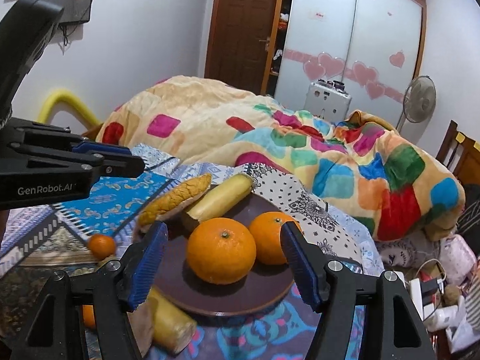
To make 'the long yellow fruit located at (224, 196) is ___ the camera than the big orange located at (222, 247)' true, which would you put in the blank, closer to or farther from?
Farther from.
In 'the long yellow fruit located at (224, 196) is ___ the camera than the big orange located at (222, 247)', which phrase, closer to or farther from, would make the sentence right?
Farther from.
